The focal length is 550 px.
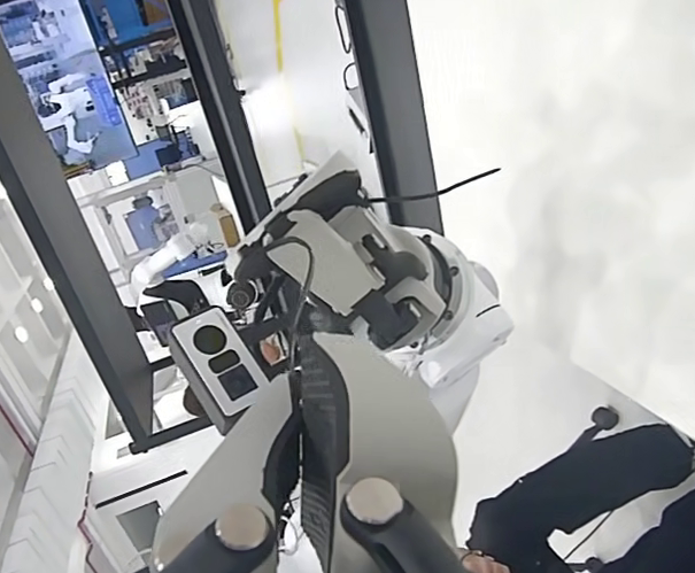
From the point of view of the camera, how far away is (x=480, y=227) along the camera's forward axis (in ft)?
1.81

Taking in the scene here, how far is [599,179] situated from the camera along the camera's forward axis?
14.58 inches

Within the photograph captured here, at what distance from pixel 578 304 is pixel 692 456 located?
711 millimetres

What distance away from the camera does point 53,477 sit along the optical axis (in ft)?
12.92

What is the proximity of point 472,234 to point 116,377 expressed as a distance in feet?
1.86

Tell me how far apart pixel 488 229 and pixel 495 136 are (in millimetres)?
96

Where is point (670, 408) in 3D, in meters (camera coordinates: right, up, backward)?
(0.214, -0.084, -0.372)

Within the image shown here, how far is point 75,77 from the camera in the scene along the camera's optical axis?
3327 millimetres

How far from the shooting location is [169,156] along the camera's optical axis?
12.466ft

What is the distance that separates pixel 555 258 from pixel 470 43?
0.607ft

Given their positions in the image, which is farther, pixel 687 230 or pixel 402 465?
pixel 687 230

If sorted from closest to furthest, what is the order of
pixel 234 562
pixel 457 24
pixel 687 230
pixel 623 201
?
pixel 234 562, pixel 687 230, pixel 623 201, pixel 457 24

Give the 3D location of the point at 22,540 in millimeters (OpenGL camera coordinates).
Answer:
(-2230, -1735, -3441)

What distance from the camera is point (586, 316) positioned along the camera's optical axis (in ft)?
1.41

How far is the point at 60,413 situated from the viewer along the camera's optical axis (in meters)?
4.45

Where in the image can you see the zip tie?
(476, 178)

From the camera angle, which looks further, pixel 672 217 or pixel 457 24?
pixel 457 24

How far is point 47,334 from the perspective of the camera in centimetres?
513.4
